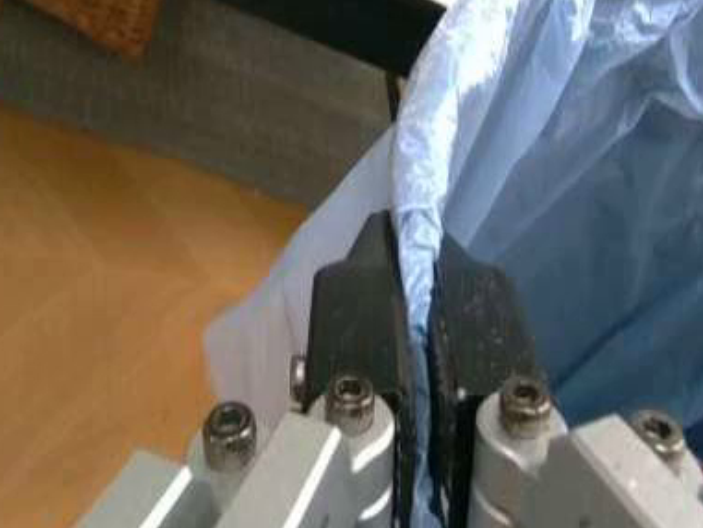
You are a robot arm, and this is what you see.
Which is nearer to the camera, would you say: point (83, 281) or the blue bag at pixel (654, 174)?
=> The blue bag at pixel (654, 174) is closer.
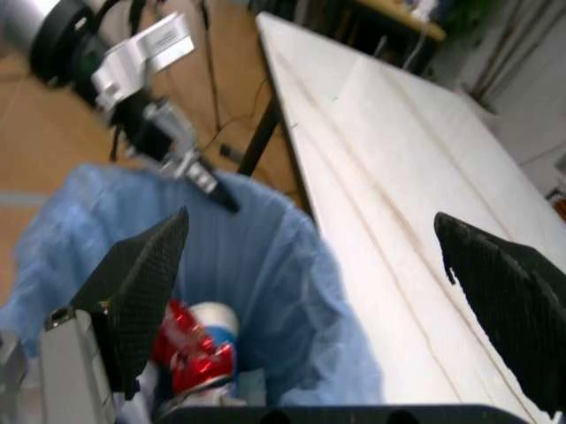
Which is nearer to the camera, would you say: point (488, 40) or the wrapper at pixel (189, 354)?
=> The wrapper at pixel (189, 354) is closer.
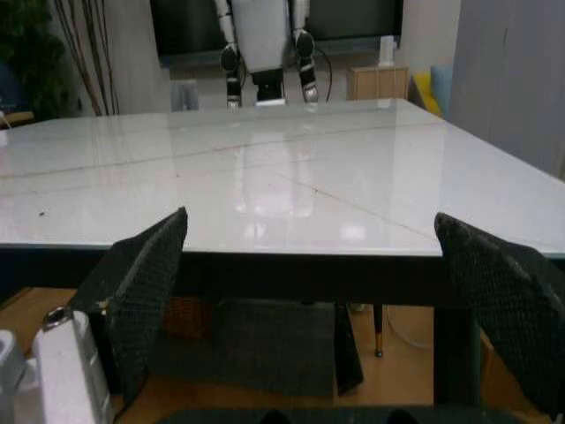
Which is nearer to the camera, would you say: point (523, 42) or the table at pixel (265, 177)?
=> The table at pixel (265, 177) is closer.
